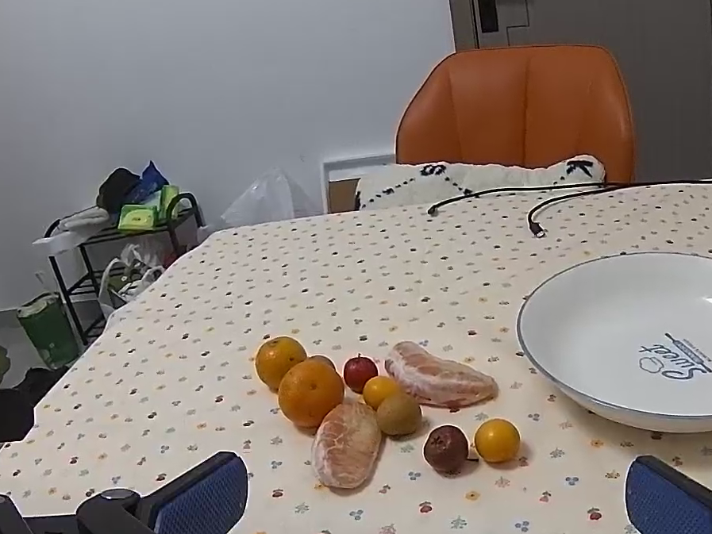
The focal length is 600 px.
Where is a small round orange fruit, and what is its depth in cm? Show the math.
Pixel: (278, 355)
Endpoints: (258, 377), (295, 340)
Span in the image = √((295 - 258)² + (377 - 340)²) = 52 px
Real span ≈ 3.8 cm
Distance = focal length · real span / span in the image = 600 · 3.8 / 52 = 43.8 cm
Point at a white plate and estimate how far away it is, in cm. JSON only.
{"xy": [656, 341], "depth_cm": 40.5}
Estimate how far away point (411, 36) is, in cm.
174.6
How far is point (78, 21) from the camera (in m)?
1.73
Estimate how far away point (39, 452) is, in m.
0.38
